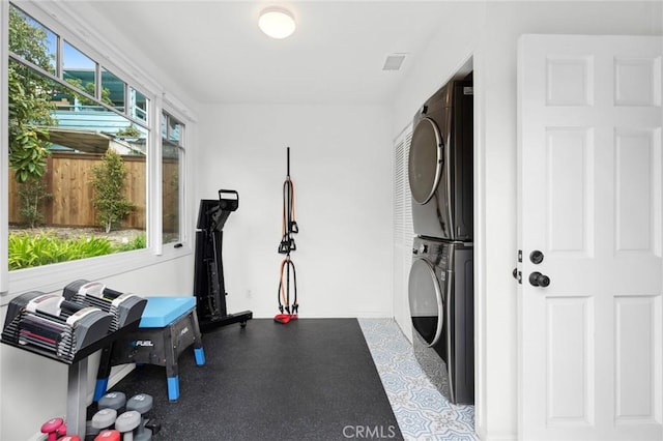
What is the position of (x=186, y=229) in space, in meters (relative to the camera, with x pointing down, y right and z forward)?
(0.10, -1.67, 3.61)

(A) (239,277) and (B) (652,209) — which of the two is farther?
(A) (239,277)

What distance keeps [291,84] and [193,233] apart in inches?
80.1

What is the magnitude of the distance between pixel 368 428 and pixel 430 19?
2.62 meters

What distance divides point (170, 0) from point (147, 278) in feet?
6.87

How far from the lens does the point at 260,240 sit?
149 inches

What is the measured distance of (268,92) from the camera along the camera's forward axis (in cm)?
341

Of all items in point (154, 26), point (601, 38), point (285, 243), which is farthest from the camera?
point (285, 243)

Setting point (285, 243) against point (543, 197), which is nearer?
point (543, 197)

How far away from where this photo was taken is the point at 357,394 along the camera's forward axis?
2117mm

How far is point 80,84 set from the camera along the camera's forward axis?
6.63ft

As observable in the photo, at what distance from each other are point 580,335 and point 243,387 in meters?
2.06

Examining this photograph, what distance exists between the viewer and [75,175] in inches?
79.5

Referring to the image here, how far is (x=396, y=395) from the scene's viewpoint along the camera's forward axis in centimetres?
211

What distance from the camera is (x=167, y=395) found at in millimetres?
2133

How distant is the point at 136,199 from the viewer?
8.88ft

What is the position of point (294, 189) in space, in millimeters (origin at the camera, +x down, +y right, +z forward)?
(-370, -445, 3787)

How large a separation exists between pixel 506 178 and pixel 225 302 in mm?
2944

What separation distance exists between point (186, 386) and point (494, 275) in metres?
2.17

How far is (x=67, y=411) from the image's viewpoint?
4.84 feet

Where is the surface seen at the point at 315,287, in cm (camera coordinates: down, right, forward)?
(81, -19, 379)

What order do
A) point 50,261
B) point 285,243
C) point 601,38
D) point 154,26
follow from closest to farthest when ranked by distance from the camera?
1. point 601,38
2. point 50,261
3. point 154,26
4. point 285,243
